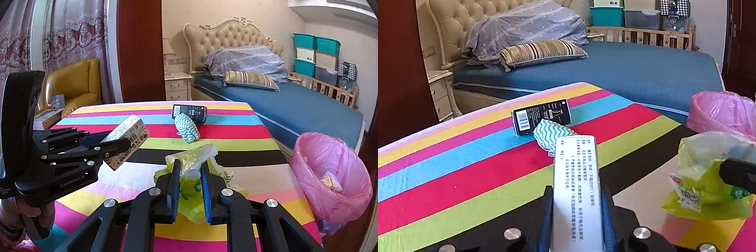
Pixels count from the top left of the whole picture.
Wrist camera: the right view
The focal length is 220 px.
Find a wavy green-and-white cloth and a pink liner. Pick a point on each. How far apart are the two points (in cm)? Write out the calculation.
Wavy green-and-white cloth: pixel (549, 133), depth ≈ 27.7 cm
Pink liner: pixel (742, 118), depth ≈ 41.8 cm
Offset across the image ≈ 43.4 cm
Depth offset = 41.8 - 27.7 = 14.1 cm
Straight-line distance = √(offset across the image² + depth offset²) = √(43.4² + 14.1²) = 45.6 cm
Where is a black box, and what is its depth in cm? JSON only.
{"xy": [541, 117], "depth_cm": 31.7}
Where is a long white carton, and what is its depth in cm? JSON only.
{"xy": [575, 190], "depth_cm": 11.2}
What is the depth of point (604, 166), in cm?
27.1
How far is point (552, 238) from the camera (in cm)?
9.6
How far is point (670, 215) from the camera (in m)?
0.198
